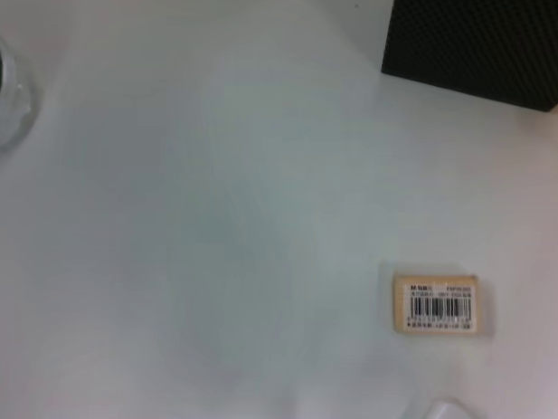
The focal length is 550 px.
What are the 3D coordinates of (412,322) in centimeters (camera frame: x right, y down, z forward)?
(5.1, 4.3, 20.7)

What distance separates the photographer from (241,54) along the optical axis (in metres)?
0.244

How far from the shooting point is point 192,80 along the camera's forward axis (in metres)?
0.245

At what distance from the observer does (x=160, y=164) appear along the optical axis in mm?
241

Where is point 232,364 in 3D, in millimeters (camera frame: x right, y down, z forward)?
(-19, 63, 225)

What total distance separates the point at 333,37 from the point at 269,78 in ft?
0.109

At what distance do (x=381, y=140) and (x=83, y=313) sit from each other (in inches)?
5.74

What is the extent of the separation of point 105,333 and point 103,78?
0.113m

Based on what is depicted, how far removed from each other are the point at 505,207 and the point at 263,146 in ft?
0.337

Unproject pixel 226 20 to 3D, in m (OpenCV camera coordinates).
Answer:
(-0.023, -0.085, 0.247)

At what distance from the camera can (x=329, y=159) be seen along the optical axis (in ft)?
0.763

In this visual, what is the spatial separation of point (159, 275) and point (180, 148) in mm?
56

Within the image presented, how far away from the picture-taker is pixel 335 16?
241 mm

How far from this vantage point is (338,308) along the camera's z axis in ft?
0.733

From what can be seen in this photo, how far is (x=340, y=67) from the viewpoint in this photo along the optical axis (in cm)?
23.8

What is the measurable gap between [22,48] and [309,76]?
134 millimetres

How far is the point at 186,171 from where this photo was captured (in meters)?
0.239

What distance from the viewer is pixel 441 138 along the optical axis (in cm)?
22.8
